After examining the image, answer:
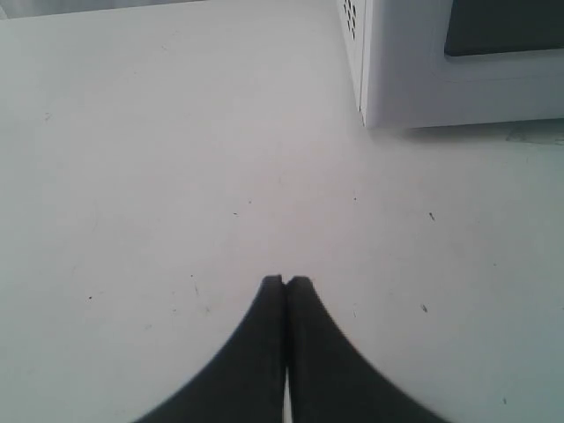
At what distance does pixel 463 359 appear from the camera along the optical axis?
244mm

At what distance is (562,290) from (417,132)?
0.185 meters

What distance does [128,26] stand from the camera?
64.9 cm

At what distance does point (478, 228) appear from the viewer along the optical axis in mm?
315

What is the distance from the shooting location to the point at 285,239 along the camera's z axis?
325 mm

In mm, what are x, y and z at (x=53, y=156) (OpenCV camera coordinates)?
(-223, -35, 431)

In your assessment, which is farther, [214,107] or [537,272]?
[214,107]

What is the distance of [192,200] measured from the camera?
36.5 cm

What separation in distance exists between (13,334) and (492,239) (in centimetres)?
32.5

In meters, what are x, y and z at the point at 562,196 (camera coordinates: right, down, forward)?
(0.215, 0.004, 0.334)

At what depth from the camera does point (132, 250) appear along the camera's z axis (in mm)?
327

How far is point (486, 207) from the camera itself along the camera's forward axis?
1.085 feet

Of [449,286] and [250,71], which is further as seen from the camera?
[250,71]

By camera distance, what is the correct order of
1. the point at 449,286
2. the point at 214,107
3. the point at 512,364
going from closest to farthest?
the point at 512,364 < the point at 449,286 < the point at 214,107

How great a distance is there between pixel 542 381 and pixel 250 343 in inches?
8.81

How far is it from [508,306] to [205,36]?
508 millimetres

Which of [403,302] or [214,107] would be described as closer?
[403,302]

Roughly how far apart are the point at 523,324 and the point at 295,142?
240 mm

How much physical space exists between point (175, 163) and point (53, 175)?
115mm

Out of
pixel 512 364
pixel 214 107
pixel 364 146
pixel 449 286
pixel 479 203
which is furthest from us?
pixel 214 107

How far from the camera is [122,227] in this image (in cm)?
34.7

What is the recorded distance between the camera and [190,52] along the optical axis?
57.7cm

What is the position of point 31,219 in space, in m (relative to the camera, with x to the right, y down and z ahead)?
(-0.207, 0.023, 0.364)
